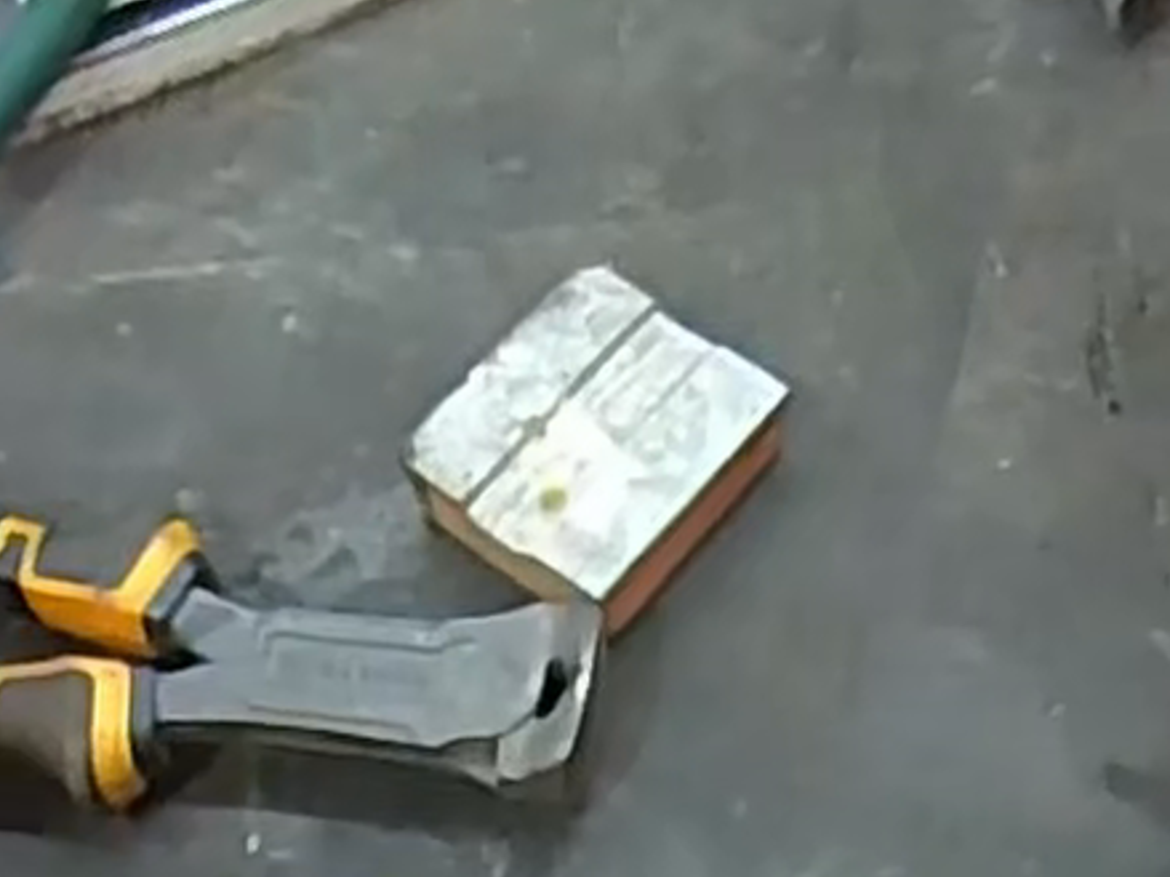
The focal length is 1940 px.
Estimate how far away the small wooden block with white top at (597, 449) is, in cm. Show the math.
Edge pixels: (696, 331), (491, 567)
Actual span ~ 6.3 cm
Apparent span = sqrt((696 - 491)**2 + (567 - 331)**2) = 313 px
Distance from the camera = focal length * actual span / apparent span = 1940 * 6.3 / 313 = 39.0 cm
